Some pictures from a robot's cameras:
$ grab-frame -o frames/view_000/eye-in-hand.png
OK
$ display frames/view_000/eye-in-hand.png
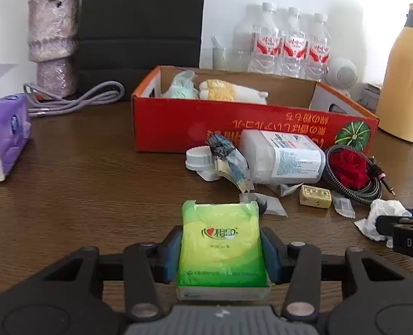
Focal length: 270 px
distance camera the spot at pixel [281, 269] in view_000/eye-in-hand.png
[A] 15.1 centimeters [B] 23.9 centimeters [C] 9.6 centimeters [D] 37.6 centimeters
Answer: C
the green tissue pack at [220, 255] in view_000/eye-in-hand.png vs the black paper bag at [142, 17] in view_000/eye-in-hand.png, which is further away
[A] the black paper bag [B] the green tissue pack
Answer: A
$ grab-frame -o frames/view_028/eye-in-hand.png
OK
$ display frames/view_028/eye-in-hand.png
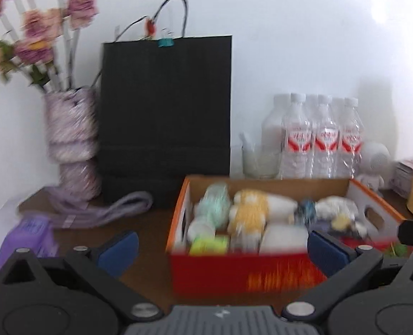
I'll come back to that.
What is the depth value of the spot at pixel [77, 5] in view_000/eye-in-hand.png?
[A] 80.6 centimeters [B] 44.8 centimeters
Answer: B
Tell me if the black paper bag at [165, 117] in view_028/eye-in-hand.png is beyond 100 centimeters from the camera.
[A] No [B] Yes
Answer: A
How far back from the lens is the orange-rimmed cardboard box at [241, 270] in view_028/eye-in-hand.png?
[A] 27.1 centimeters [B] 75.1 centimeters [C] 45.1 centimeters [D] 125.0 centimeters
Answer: A
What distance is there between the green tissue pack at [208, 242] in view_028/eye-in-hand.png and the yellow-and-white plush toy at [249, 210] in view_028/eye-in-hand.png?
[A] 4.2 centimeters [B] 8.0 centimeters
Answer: B
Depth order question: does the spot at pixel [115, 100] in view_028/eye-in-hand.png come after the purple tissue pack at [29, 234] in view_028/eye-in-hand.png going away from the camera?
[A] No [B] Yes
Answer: B
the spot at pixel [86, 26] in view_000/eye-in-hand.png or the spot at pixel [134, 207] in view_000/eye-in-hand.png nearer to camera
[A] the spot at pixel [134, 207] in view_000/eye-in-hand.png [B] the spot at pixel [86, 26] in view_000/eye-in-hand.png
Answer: A
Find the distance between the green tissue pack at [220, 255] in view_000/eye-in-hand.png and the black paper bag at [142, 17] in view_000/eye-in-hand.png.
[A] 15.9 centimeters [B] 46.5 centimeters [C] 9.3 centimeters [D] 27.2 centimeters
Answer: B
